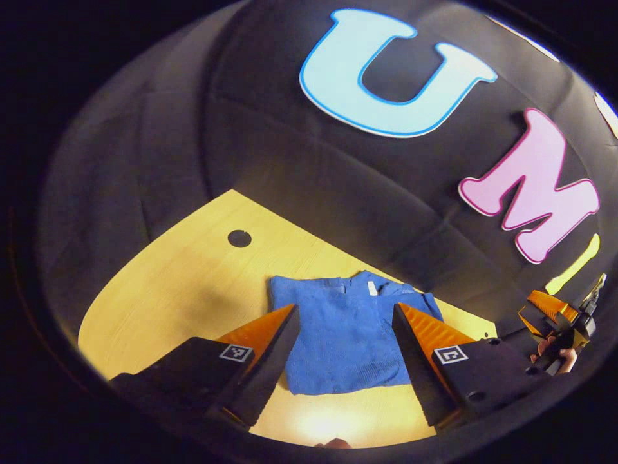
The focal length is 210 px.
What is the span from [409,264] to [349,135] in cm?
40.7

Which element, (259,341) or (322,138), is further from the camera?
(322,138)

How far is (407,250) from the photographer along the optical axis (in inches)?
19.12

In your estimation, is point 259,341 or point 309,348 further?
point 309,348

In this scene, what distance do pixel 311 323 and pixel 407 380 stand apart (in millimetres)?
240

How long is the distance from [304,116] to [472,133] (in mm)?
330

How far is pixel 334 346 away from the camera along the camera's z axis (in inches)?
12.55

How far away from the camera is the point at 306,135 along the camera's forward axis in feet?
1.28

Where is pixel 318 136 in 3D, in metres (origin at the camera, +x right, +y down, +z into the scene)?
(0.011, -0.222, 0.382)

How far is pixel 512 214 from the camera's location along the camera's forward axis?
0.913 feet

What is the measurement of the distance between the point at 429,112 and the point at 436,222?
0.27 meters

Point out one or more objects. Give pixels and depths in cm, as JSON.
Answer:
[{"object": "yellow worktop", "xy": [192, 290], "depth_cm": 33.4}, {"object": "small white tag", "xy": [372, 288], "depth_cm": 47.6}]

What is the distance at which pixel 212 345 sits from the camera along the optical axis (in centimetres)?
8.2

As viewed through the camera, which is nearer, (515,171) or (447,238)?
(515,171)

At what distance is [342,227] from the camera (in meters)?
0.53

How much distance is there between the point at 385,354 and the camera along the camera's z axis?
0.32 metres

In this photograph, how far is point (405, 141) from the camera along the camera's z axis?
1.051 ft

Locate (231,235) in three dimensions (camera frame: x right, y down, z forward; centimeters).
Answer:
(-19.1, 0.9, 48.0)
